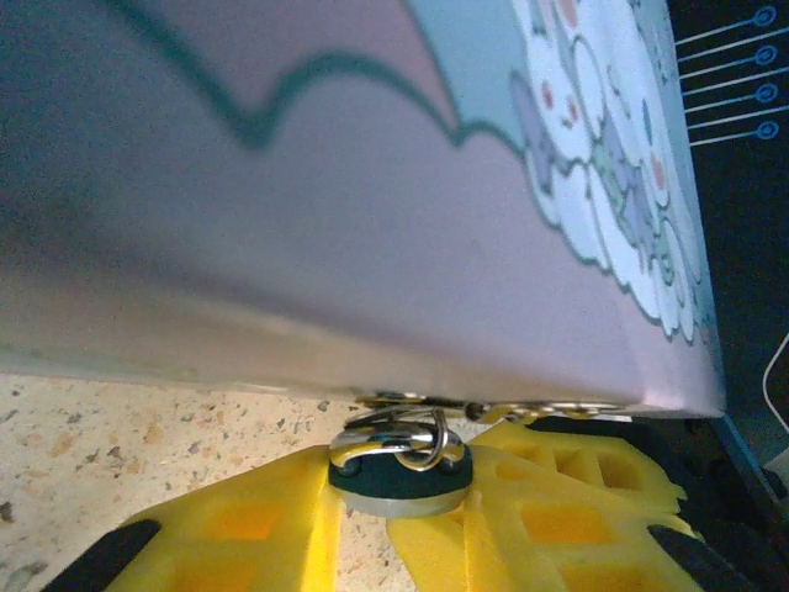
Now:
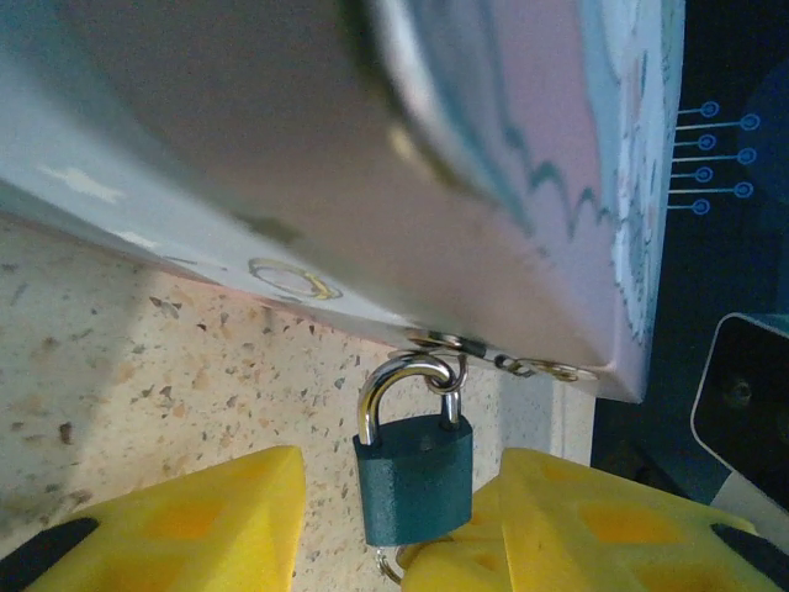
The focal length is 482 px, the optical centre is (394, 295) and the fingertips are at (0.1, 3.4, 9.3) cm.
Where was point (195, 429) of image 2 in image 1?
[156, 482]
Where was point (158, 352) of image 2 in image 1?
[97, 416]
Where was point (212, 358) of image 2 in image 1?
[163, 410]
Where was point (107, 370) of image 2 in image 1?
[42, 444]
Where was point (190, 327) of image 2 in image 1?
[129, 386]
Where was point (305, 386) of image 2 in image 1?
[281, 416]
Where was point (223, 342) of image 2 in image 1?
[173, 392]
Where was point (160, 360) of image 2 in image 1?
[102, 424]
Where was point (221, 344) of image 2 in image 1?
[170, 395]
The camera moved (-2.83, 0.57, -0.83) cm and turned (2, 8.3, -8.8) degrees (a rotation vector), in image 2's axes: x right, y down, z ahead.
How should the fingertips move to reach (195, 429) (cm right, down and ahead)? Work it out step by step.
Same point in image 1: (156, 482)
Lens distortion: small
Corrected for the turn = (156, 482) rotated by (-2, -8.3, 8.8) degrees = (26, 472)
Disparity in x = 26 - 195 = -169 px
Pixels from centre = 26 - 394 = -368 px
Depth = (focal length * move right - pixels from centre * move ahead) / disparity = (482 * (-2.83) - (-368) * (-0.83)) / (-169) = (-1364.06 - 305.44) / (-169) = -1669.5 / (-169) = 9.9 cm
Right of the camera = (x - centre x) * depth / focal length = (195 - 394) * 9.9 / 482 = -4.1 cm
Down from the camera = (y - centre y) * depth / focal length = (429 - 295) * 9.9 / 482 = 2.8 cm
From the fingertips = (right, down, depth) - fingertips = (-4.1, 2.8, 9.9) - (0.1, 3.4, 9.3) = (-4.2, -0.6, 0.6) cm
Is that point where the fingertips would close? maybe
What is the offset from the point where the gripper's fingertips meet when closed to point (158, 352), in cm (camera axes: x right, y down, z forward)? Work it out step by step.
Same point in image 1: (97, 416)
Lens distortion: small
Corrected for the turn = (97, 416) rotated by (-2, -8.3, 8.8) degrees = (-32, 390)
Disparity in x = -32 - 158 = -190 px
Pixels from centre = -32 - 394 = -426 px
Depth = (focal length * move right - pixels from centre * move ahead) / disparity = (482 * (-2.83) - (-426) * (-0.83)) / (-190) = (-1364.06 - 353.58) / (-190) = -1717.64 / (-190) = 9.0 cm
Right of the camera = (x - centre x) * depth / focal length = (158 - 394) * 9.0 / 482 = -4.4 cm
Down from the camera = (y - centre y) * depth / focal length = (352 - 295) * 9.0 / 482 = 1.1 cm
From the fingertips = (right, down, depth) - fingertips = (-4.4, 1.1, 9.0) - (0.1, 3.4, 9.3) = (-4.5, -2.3, -0.3) cm
Is that point where the fingertips would close? no
